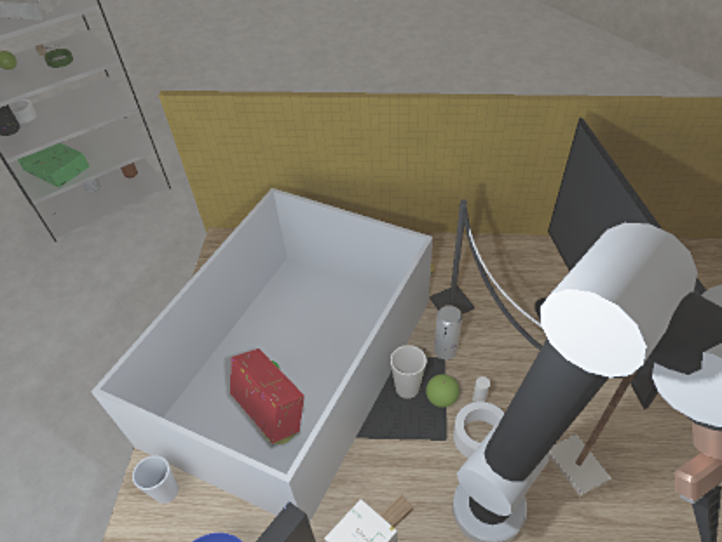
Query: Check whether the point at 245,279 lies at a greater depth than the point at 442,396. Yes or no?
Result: yes
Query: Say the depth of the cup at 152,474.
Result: 43.3 in
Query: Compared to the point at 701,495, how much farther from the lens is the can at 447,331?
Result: 24.6 in
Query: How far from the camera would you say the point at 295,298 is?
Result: 56.5 in
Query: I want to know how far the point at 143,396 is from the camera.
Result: 45.2 in
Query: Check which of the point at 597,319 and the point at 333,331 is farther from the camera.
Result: the point at 333,331
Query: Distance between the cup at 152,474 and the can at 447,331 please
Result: 25.4 in
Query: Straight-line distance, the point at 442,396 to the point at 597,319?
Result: 27.4 in
